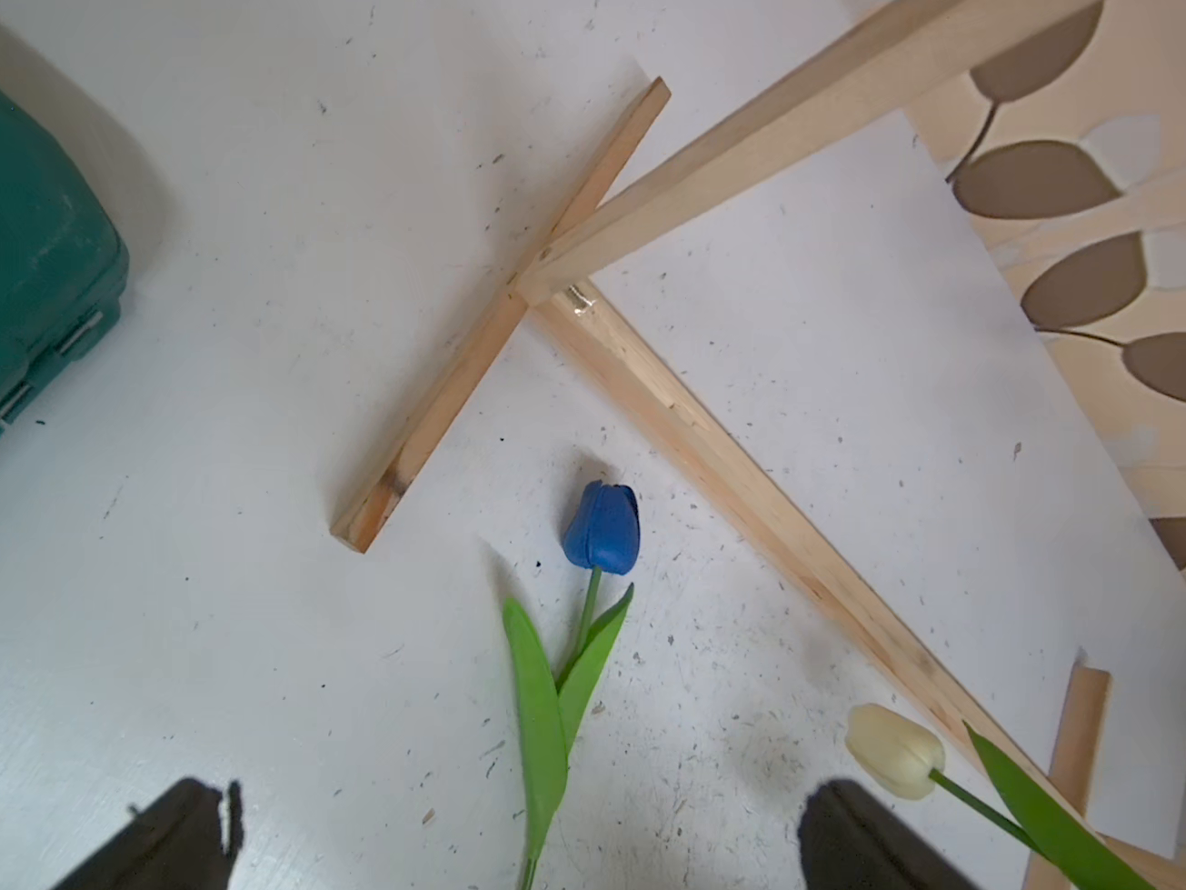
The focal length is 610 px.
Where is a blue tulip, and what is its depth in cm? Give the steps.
Location: (602, 541)
Opposite edges: (596, 569), (612, 485)
Apparent span = sqrt((612 - 596)**2 + (569 - 485)**2) = 86 px
Actual span ~ 3.8 cm
Distance from the camera = focal length * actual span / apparent span = 610 * 3.8 / 86 = 27.0 cm
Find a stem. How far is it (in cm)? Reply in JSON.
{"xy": [935, 775], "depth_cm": 35.0}
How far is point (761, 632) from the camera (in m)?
0.360
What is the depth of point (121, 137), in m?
0.223
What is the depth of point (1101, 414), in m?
0.582
